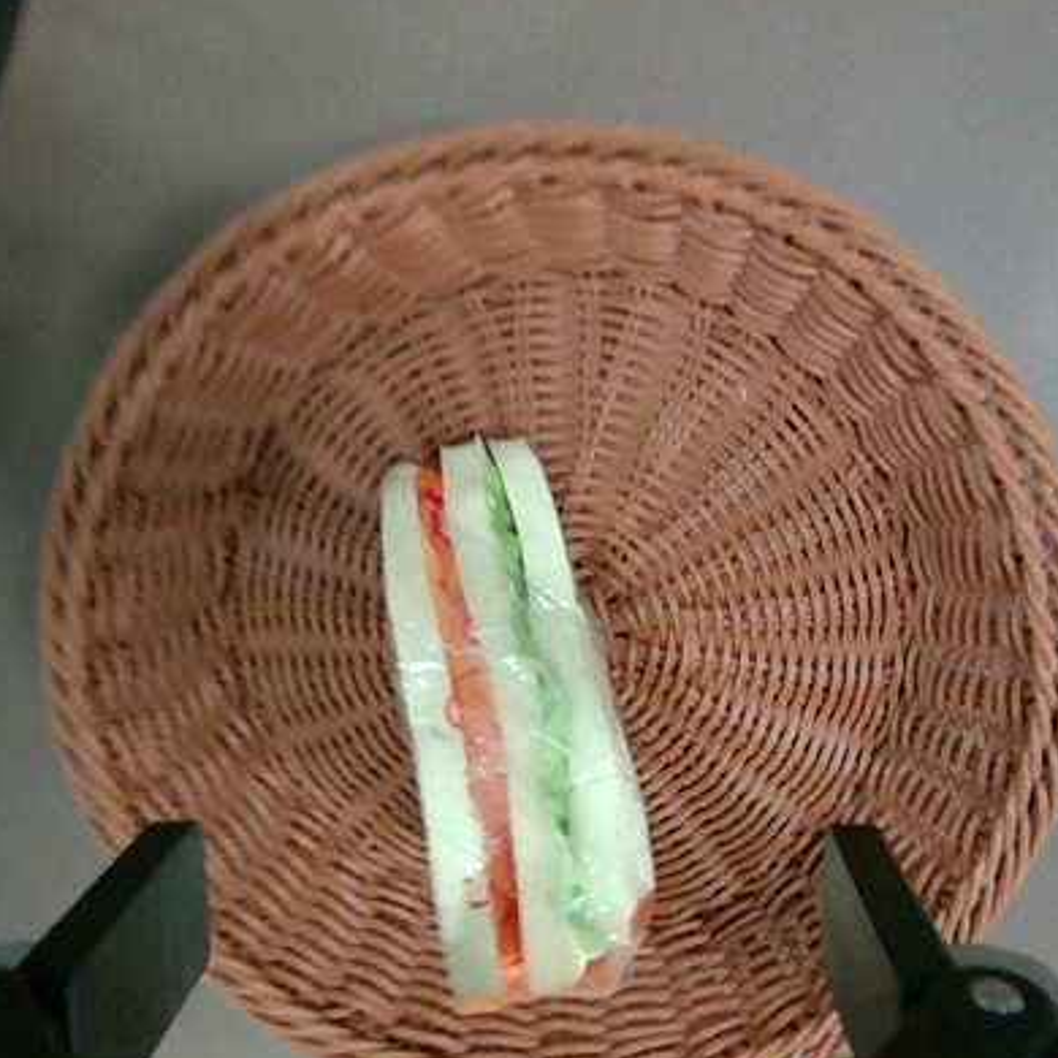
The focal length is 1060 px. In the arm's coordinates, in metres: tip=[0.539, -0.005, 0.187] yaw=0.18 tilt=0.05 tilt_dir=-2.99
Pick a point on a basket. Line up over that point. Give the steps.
Basket: pixel (866, 516)
Going straight down, the gripper lands at: (577, 627)
Error right in the picture ~ 0.085 m
Error up in the picture ~ 0.020 m
Picture right, in the arm's axes = (cos(yaw), sin(yaw)) = (cos(0.18), sin(0.18)) = (0.984, 0.179)
Picture up, in the arm's axes = (-sin(yaw), cos(yaw)) = (-0.179, 0.984)
Move = error right * picture right + error up * picture up = 0.085 * (0.984, 0.179) + 0.020 * (-0.179, 0.984) = (0.080, 0.035) m
Goal = tip + move = (0.539, -0.005) + (0.080, 0.035) = (0.619, 0.030) m
Length of the move = sqrt(0.080**2 + 0.035**2) = 0.087 m
Lined up to begin with (within 0.02 m)? 0.087 >= 0.02, so no
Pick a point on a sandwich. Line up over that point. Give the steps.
Sandwich: pixel (508, 733)
Going straight down, the gripper lands at: (577, 627)
Error right in the picture ~ -0.016 m
Error up in the picture ~ -0.020 m
Picture right, in the arm's axes = (cos(yaw), sin(yaw)) = (cos(0.18), sin(0.18)) = (0.984, 0.179)
Picture up, in the arm's axes = (-sin(yaw), cos(yaw)) = (-0.179, 0.984)
Move = error right * picture right + error up * picture up = -0.016 * (0.984, 0.179) + (-0.020) * (-0.179, 0.984) = (-0.012, -0.023) m
Goal = tip + move = (0.539, -0.005) + (-0.012, -0.023) = (0.527, -0.028) m
Length of the move = sqrt((-0.012)**2 + (-0.023)**2) = 0.026 m
Lined up to begin with (within 0.02 m)? 0.026 >= 0.02, so no
